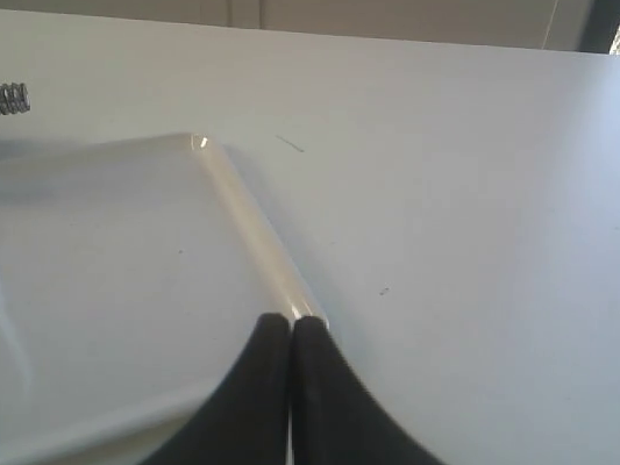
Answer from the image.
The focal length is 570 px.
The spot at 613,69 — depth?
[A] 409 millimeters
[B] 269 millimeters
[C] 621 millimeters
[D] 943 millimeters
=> [C] 621 millimeters
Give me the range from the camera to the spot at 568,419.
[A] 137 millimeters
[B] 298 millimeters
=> [B] 298 millimeters
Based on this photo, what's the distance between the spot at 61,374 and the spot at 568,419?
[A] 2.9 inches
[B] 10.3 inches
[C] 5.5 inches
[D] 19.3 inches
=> [B] 10.3 inches
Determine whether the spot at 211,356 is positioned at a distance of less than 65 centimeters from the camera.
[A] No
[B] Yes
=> [B] Yes
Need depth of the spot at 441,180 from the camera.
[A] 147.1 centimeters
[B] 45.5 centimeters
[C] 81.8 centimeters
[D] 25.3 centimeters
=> [B] 45.5 centimeters
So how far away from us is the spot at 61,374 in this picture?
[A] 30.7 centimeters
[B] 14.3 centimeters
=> [A] 30.7 centimeters
